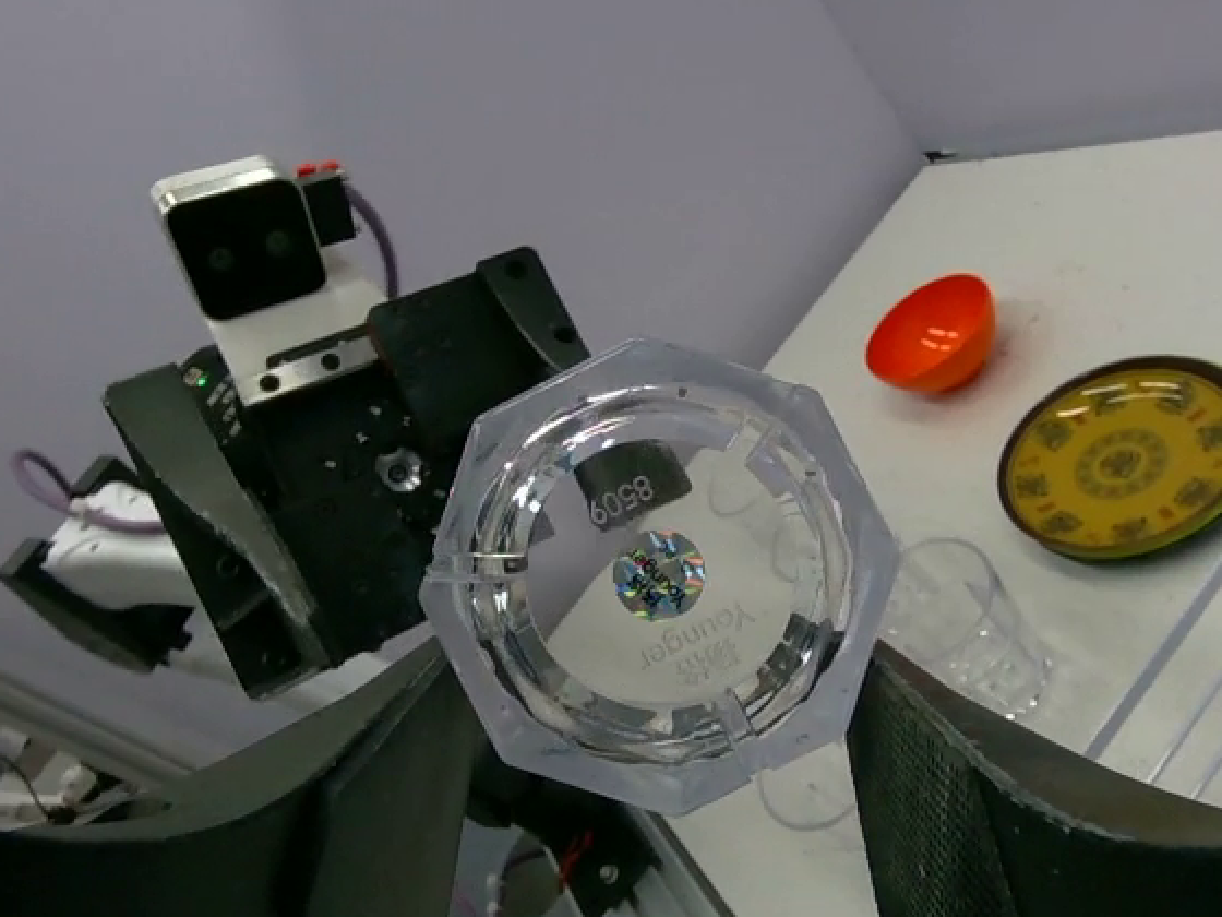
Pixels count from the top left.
Input: need width of the small orange-red bowl at (x=928, y=346)
A: 5.7 centimeters B: 20.9 centimeters C: 10.9 centimeters
Output: C
Input: Compare the small orange-red bowl at (x=928, y=346) with the plate at (x=1137, y=455): which one is closer to the camera?
A: the small orange-red bowl B: the plate
Output: B
